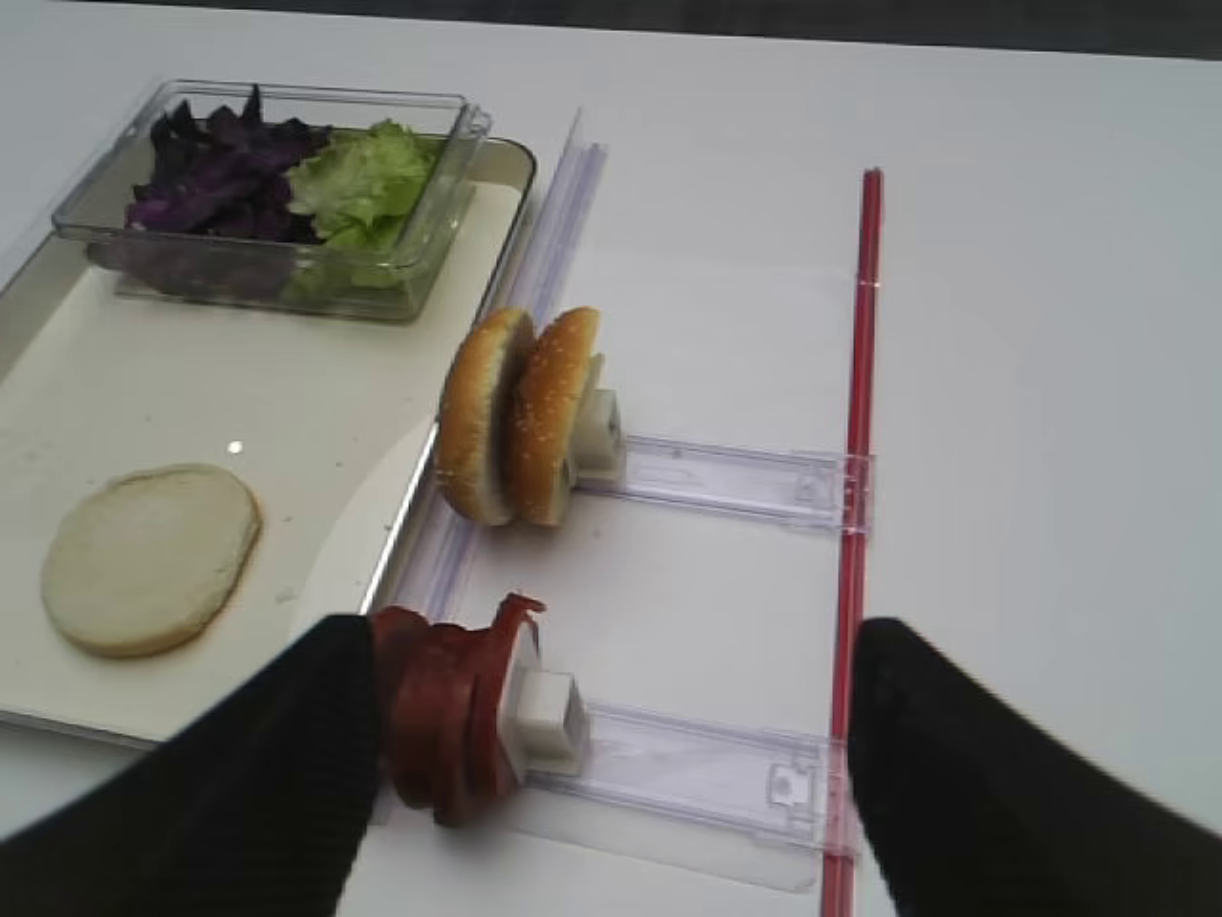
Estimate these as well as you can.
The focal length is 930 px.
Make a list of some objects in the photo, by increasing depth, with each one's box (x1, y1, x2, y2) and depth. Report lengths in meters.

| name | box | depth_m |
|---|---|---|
| white plastic block | [514, 671, 588, 774] | 0.307 |
| red strip | [821, 168, 882, 917] | 0.308 |
| round beige patty | [42, 464, 260, 657] | 0.387 |
| white plastic block | [571, 390, 626, 481] | 0.395 |
| white tray | [0, 141, 535, 741] | 0.445 |
| clear plastic container | [53, 80, 491, 321] | 0.461 |
| green lettuce | [286, 120, 435, 298] | 0.497 |
| purple lettuce | [126, 86, 328, 245] | 0.525 |

